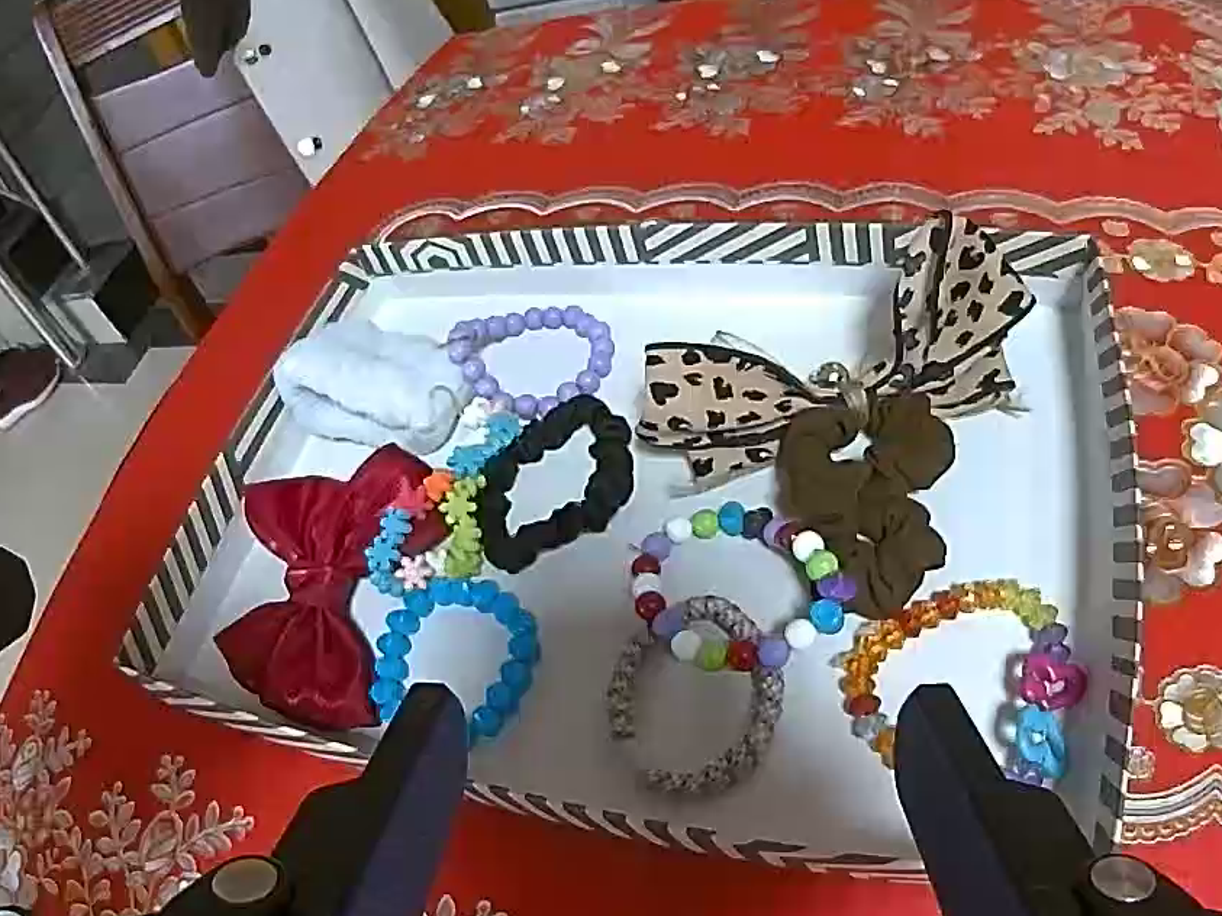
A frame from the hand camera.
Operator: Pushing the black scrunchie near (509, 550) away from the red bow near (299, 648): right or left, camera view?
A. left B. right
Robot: B. right
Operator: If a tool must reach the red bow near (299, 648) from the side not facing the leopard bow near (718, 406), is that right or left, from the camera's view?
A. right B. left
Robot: B. left
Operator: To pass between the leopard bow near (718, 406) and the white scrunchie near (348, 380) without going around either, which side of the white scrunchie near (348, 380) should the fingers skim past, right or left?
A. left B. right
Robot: B. right
